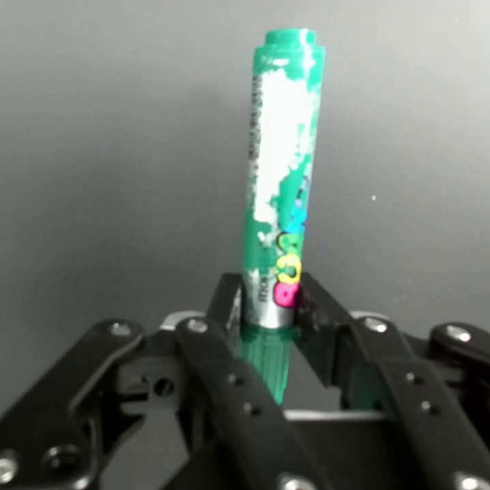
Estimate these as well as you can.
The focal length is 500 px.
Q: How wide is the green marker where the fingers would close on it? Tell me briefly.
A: 0.017 m wide.
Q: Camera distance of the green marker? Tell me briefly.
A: Looks like 0.139 m.
